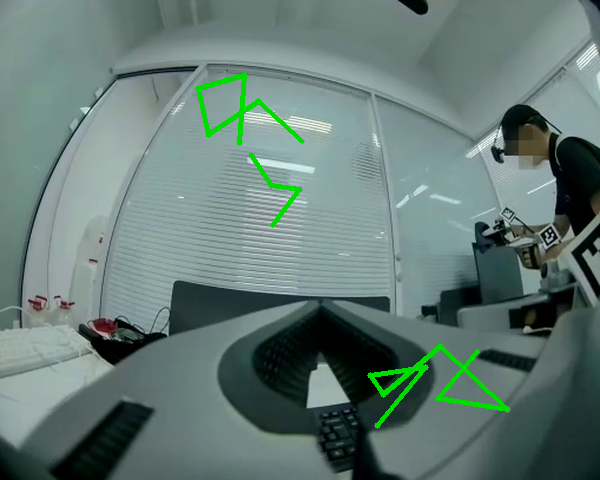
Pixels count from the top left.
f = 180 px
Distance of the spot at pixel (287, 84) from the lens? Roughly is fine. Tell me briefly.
The depth of the spot at pixel (287, 84) is 0.91 metres.
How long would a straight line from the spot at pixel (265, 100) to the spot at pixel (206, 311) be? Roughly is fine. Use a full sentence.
The spot at pixel (206, 311) lies at a distance from the spot at pixel (265, 100) of about 1.09 metres.
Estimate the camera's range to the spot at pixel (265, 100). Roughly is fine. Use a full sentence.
The spot at pixel (265, 100) is at a depth of 0.84 metres.
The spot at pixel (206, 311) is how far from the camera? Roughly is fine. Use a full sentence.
The range from the camera to the spot at pixel (206, 311) is 0.55 metres.
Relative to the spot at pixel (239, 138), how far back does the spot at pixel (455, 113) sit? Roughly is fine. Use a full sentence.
Depth-wise, the spot at pixel (455, 113) exceeds the spot at pixel (239, 138) by 0.39 metres.
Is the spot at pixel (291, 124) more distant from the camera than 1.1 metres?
no
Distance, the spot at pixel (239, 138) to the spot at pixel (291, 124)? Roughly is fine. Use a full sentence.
From the spot at pixel (239, 138) to the spot at pixel (291, 124) it is 0.29 metres.
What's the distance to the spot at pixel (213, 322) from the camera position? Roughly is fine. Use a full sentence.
The spot at pixel (213, 322) lies at roughly 0.55 metres from the camera.
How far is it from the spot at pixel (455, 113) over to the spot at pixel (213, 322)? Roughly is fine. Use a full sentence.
The spot at pixel (455, 113) and the spot at pixel (213, 322) are 2.51 metres apart.
